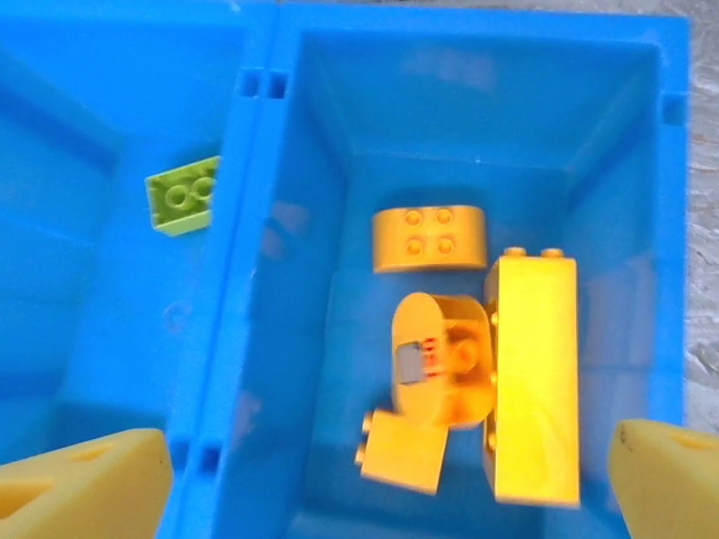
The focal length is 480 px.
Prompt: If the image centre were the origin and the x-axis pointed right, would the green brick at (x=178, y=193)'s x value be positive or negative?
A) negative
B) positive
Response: A) negative

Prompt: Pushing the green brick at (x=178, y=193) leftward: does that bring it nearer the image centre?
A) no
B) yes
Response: A) no

